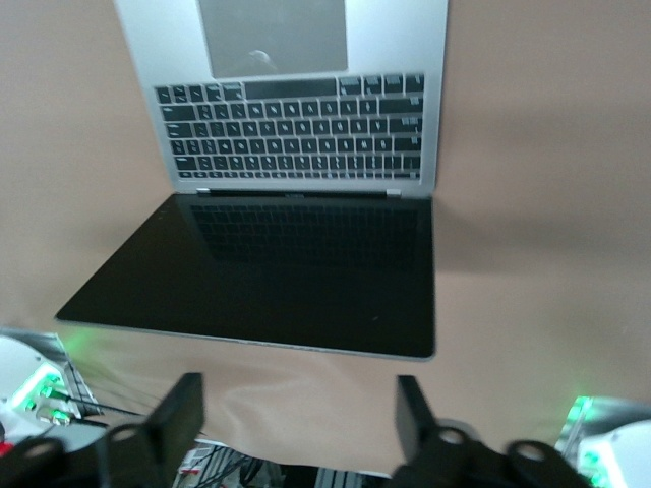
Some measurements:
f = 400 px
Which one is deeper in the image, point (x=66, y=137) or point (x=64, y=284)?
point (x=64, y=284)
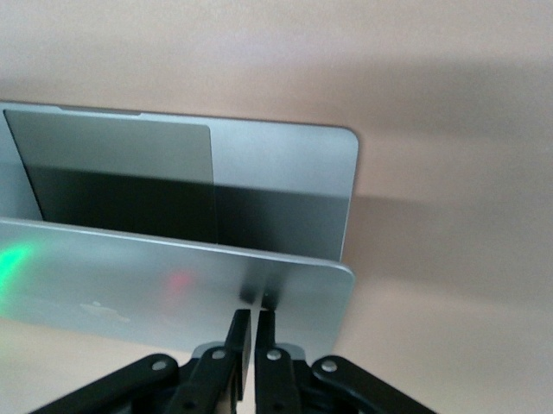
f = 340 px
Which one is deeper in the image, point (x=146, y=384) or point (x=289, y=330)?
point (x=289, y=330)
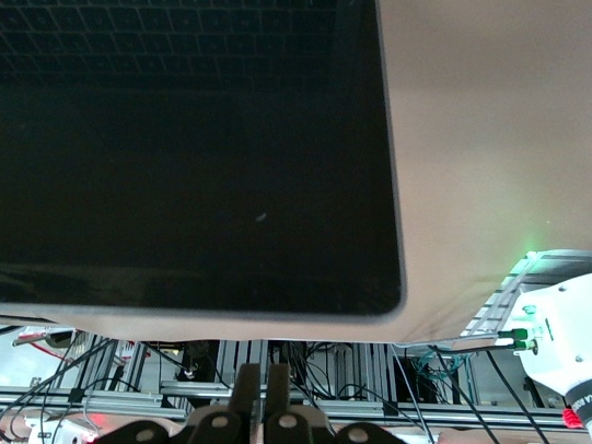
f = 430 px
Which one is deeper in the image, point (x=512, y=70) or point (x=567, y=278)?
point (x=567, y=278)
